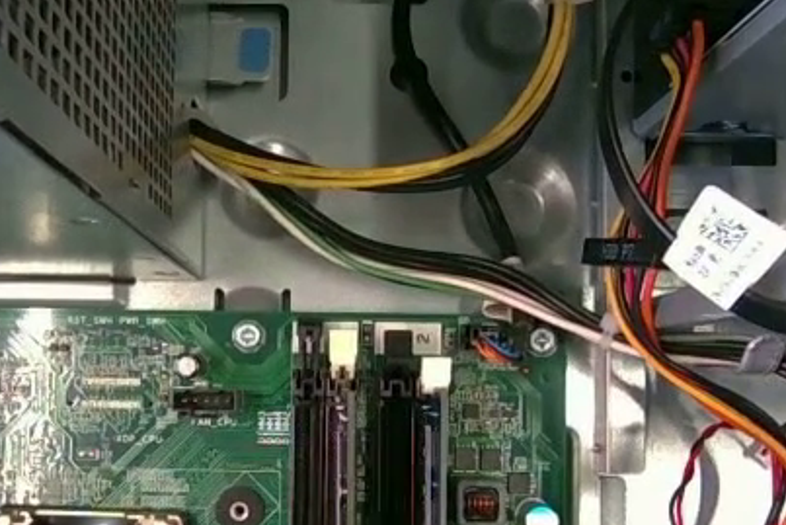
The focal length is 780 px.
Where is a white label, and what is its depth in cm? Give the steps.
Pixel: (728, 242)
Edge pixels: (682, 222), (762, 275)
Size in the image = sqrt((762 - 682)^2 + (275 - 222)^2) = 96 px
True size ≈ 1.3 cm
Distance = focal length * true size / size in the image = 780 * 1.3 / 96 = 10.6 cm
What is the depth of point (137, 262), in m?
0.174
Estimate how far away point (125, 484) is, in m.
0.192
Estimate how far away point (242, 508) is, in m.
0.191
